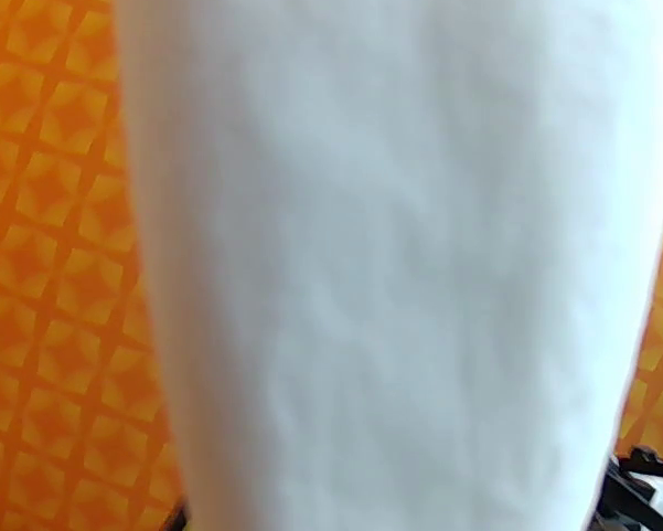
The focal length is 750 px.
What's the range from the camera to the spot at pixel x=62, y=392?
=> ~70.9 centimetres
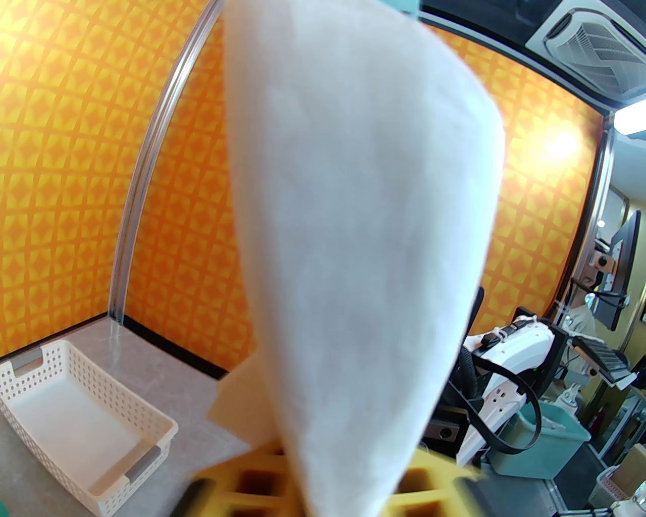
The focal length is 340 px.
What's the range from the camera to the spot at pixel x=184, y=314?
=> ~76.9 centimetres
